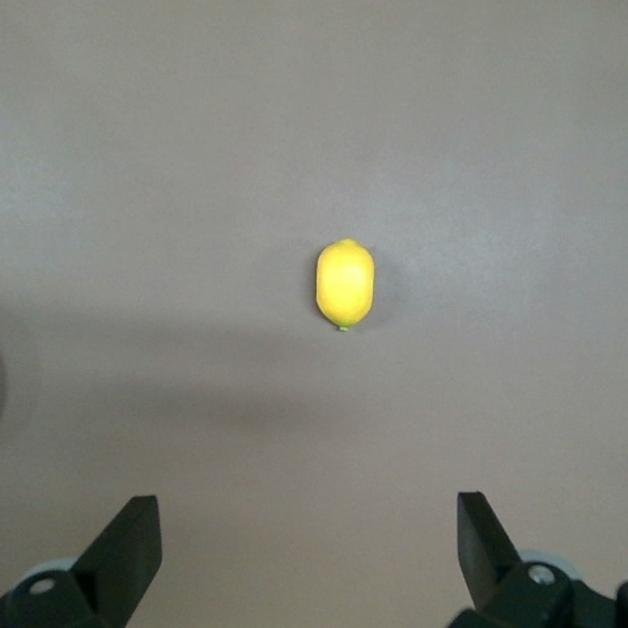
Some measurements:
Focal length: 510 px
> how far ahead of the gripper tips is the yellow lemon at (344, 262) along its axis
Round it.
In the pointing direction, the distance still to close between the jaws and the yellow lemon at (344, 262) is 13 inches.
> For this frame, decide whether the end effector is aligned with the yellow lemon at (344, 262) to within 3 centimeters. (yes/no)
No.
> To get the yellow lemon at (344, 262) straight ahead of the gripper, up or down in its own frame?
For pointing at the yellow lemon at (344, 262), the required vertical shift in the gripper's frame is up.
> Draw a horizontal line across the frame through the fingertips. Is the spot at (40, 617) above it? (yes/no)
No.
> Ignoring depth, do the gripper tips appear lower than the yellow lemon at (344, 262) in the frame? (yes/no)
Yes.
